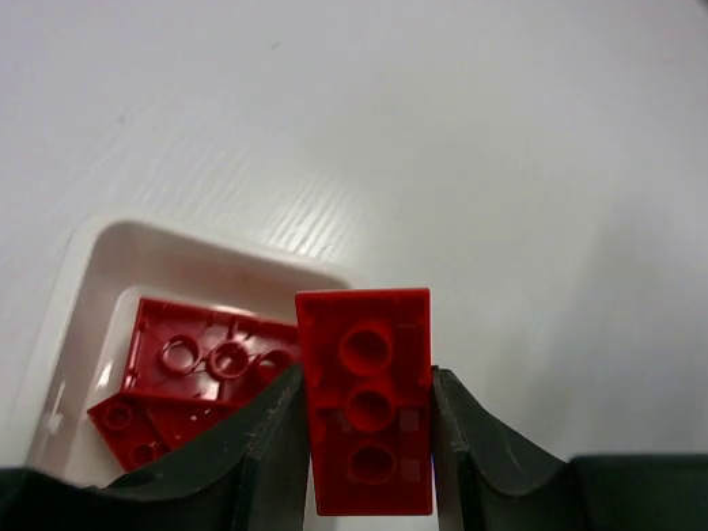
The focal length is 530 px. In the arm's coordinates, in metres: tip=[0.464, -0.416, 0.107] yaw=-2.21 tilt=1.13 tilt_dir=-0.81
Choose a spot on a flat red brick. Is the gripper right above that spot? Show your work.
Flat red brick: at (366, 341)
Spot straight below the gripper: (372, 377)
Offset right in the picture ≈ -0.009 m
Offset up in the picture ≈ 0.007 m
Picture right, in the arm's axes = (cos(yaw), sin(yaw)) = (cos(-2.21), sin(-2.21)) = (-0.597, -0.803)
Picture up, in the arm's axes = (-sin(yaw), cos(yaw)) = (0.803, -0.597)
Move = offset right * picture right + offset up * picture up = -0.009 * (-0.597, -0.803) + 0.007 * (0.803, -0.597) = (0.011, 0.003) m
New position = tip + move = (0.464, -0.416) + (0.011, 0.003) = (0.475, -0.413) m
Distance to move = sqrt(0.011^2 + 0.003^2) = 0.011 m
Lined up (within 0.02 m)? 0.011 < 0.02, so yes
